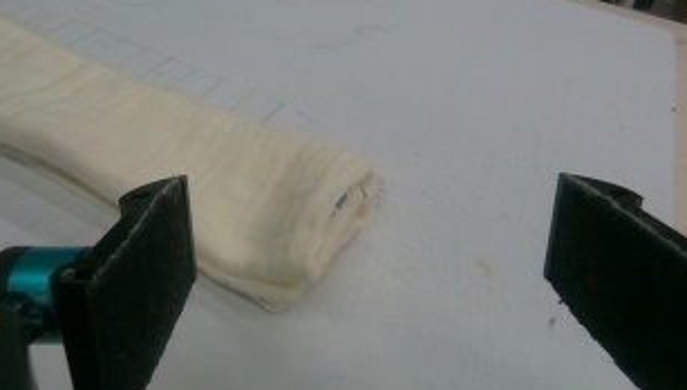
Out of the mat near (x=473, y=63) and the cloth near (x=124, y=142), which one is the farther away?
That's the mat.

